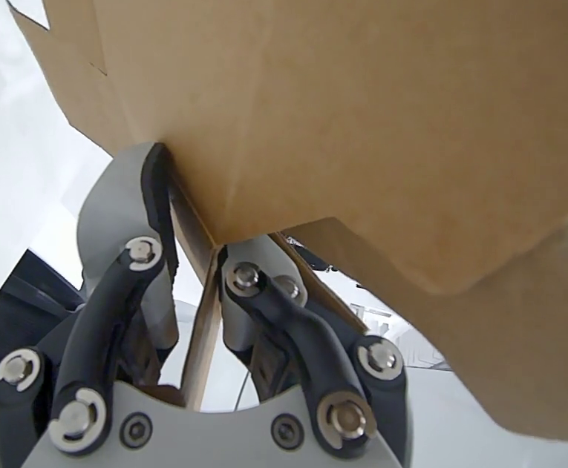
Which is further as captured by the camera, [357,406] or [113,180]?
[113,180]

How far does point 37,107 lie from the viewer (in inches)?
9.46

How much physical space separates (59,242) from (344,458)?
0.885 m

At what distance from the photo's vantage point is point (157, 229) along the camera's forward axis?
89 millimetres

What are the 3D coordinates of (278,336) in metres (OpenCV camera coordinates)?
(-0.002, 0.022, 0.081)

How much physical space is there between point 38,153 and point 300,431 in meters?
0.295

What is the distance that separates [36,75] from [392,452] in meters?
0.307

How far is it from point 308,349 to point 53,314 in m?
0.822

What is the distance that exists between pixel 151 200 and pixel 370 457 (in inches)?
2.82

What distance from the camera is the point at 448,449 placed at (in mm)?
354

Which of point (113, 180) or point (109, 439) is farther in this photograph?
point (113, 180)

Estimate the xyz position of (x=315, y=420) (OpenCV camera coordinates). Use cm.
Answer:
(0.5, 3.1, 6.6)

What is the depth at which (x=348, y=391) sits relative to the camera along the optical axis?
0.229 ft

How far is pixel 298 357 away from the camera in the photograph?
0.076 m

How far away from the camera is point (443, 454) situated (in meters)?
0.352

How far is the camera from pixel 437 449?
1.167ft

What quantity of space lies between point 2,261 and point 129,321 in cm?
25.8

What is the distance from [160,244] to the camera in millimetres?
87

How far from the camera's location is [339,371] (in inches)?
2.83

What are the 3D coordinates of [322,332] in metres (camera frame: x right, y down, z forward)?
(0.007, 0.020, 0.078)
